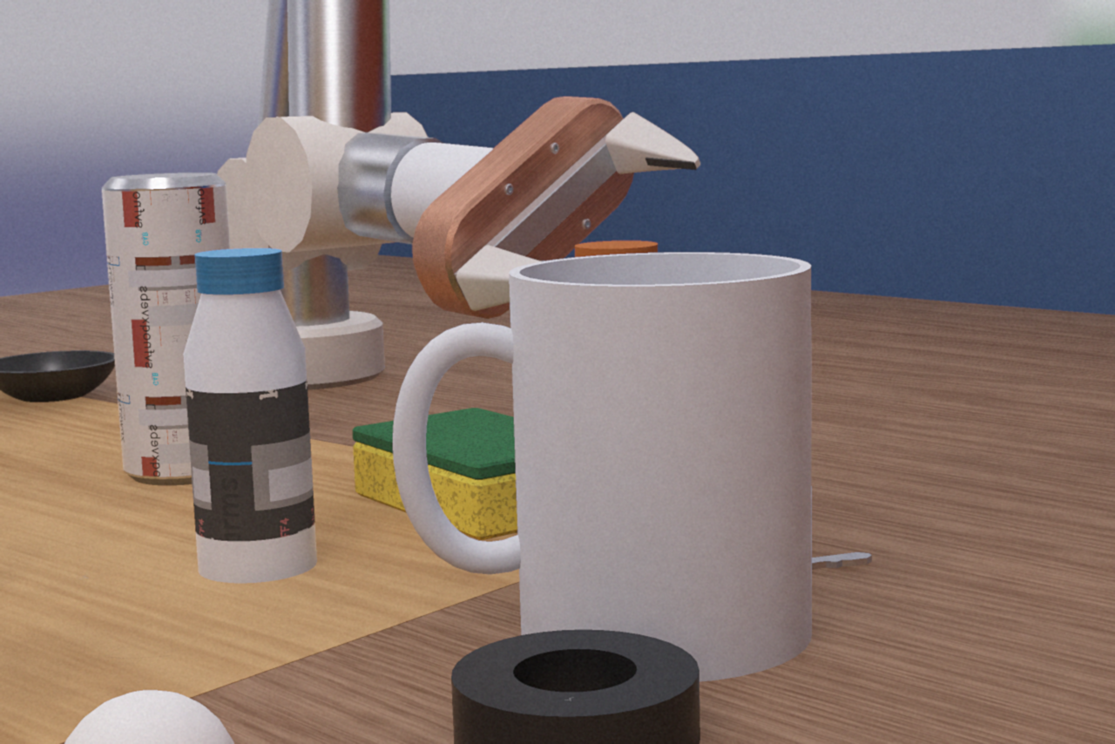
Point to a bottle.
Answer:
[248, 422]

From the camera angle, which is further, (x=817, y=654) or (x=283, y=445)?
(x=283, y=445)

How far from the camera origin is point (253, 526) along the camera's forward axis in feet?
1.860

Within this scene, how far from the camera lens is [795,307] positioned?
1.526 feet

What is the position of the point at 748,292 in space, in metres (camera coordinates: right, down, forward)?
(0.053, -0.022, 0.450)

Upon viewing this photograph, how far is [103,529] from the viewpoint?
64.8 centimetres

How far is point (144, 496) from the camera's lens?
0.700m

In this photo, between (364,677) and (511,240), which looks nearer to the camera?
(364,677)

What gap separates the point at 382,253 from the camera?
1.725 meters

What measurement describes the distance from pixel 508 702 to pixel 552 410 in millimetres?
95

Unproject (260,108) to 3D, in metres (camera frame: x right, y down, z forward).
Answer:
(-0.170, -0.151, 0.937)

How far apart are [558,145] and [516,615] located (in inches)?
12.02

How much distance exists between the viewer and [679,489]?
454 mm

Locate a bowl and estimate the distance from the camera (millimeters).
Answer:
(54, 380), 910 millimeters

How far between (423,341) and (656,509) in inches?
26.64

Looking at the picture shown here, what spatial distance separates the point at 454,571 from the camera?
57.7cm

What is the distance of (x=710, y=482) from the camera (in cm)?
45.5

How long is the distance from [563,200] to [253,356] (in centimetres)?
24.8

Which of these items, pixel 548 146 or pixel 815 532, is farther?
pixel 548 146
